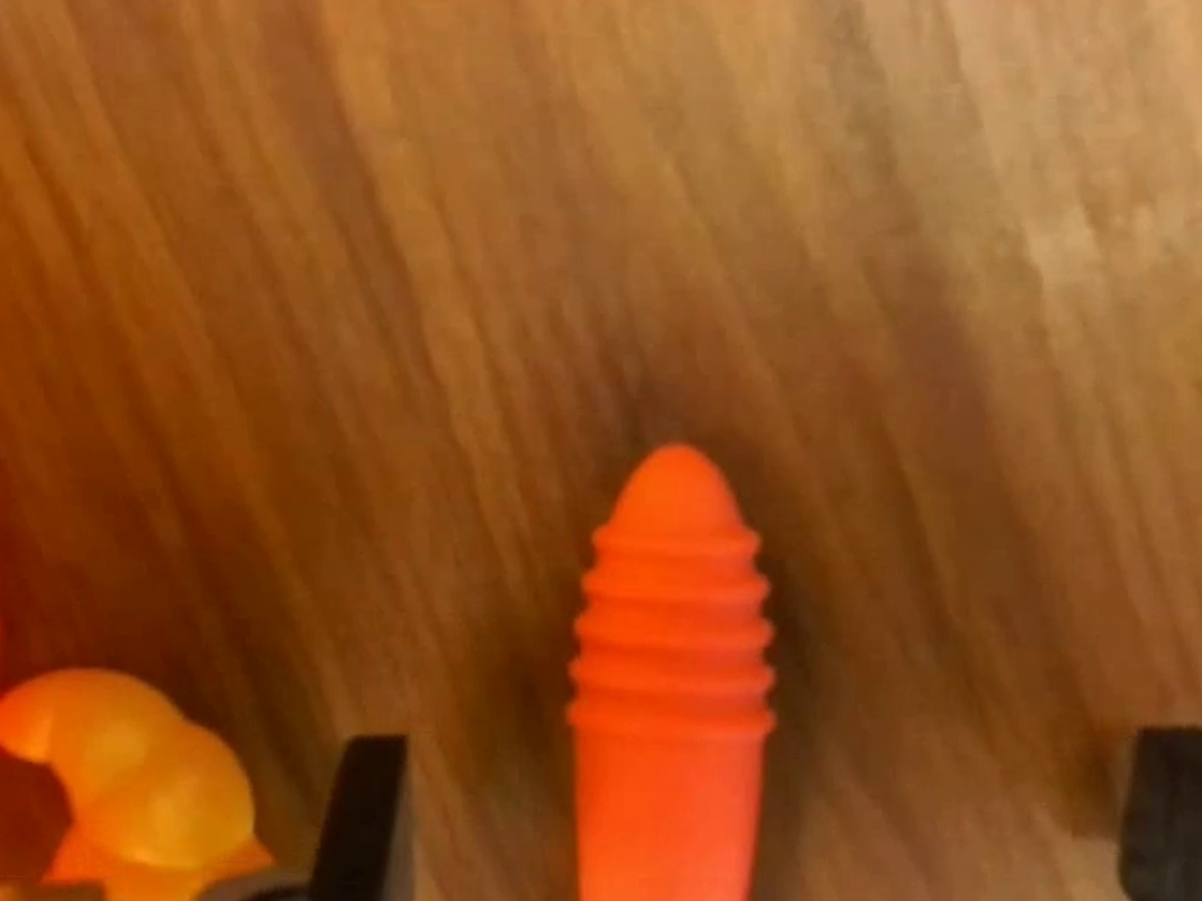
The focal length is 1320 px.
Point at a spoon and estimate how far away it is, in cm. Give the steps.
Position in the image: (669, 777)
Edge pixels: (575, 766), (761, 766)
Size in pixels = 761 - 575 = 186 px
Real size: about 2.2 cm
Distance = focal length * real size / size in pixels = 1320 * 2.2 / 186 = 15.6 cm
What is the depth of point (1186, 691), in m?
0.168
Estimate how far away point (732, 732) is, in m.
0.152
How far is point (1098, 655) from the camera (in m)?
0.168
